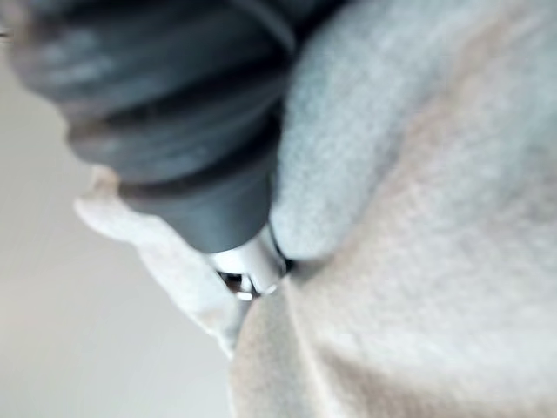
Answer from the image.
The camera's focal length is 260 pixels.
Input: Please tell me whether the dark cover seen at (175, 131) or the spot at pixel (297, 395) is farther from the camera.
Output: spot at pixel (297, 395)
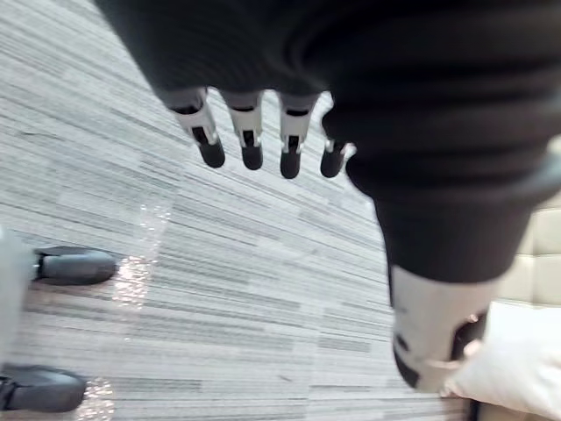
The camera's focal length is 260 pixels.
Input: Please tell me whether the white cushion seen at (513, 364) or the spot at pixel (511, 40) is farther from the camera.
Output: white cushion seen at (513, 364)
